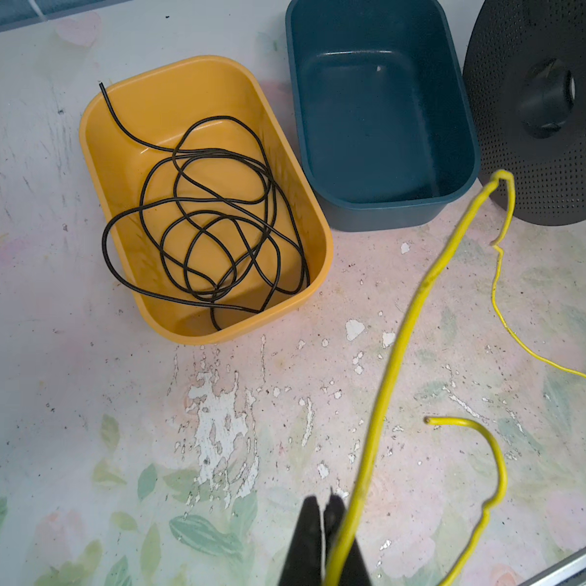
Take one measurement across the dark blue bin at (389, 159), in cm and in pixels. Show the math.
Physical span ≈ 17.8 cm
Edges: (296, 119), (466, 100)
Span in pixels = √((466 - 296)² + (119 - 100)²) = 171 px
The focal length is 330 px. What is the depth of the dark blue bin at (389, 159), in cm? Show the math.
Distance from the camera = focal length × physical span / span in pixels = 330 × 17.8 / 171 = 34.4 cm
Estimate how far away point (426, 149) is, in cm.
37.4
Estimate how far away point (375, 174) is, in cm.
36.4
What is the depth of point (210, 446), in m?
0.30
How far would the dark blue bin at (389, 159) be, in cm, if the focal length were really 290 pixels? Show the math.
Distance from the camera = focal length × physical span / span in pixels = 290 × 17.8 / 171 = 30.2 cm
